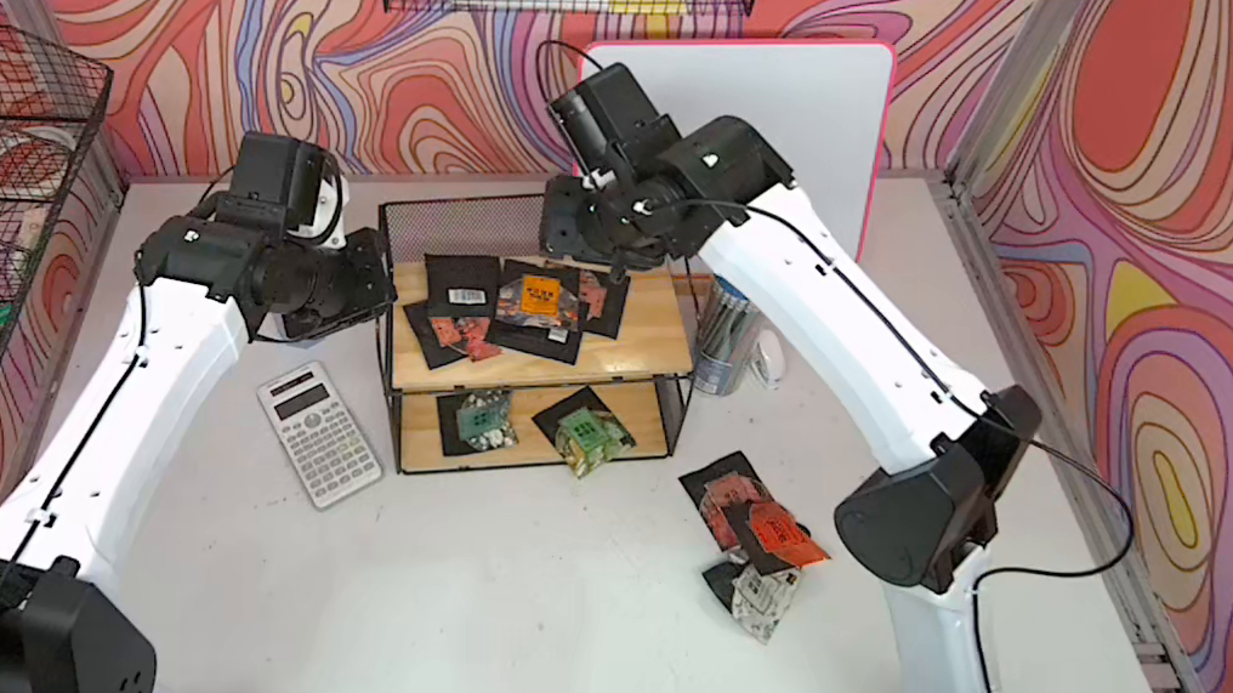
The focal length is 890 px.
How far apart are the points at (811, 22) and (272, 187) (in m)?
0.756
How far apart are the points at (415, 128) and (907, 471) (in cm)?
83.6
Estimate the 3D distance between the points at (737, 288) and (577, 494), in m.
0.436
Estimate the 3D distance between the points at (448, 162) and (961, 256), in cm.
68.9
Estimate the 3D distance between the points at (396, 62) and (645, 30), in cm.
31.4
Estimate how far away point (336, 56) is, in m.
1.122
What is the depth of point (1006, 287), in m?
1.169
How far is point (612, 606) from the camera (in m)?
0.862
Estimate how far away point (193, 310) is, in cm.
52.3
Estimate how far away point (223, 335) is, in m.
0.535
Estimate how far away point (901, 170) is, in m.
1.266
